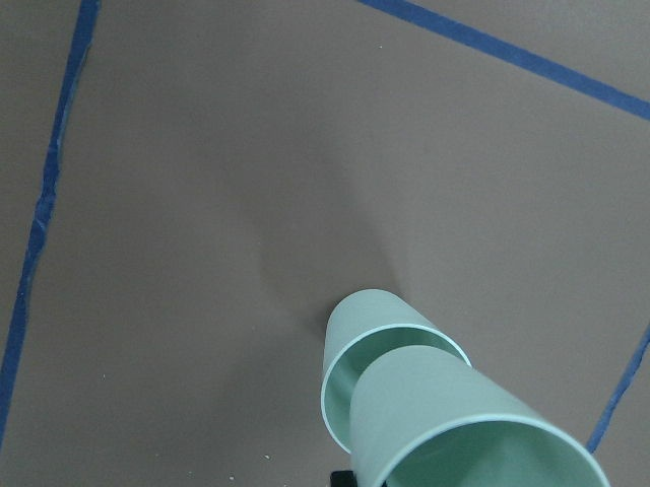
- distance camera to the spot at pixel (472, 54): 10.5 inches
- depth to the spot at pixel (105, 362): 11.5 inches
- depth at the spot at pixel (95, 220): 10.7 inches
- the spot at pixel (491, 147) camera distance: 11.1 inches
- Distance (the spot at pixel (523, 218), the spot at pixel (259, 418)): 8.3 inches
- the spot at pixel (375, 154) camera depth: 10.9 inches
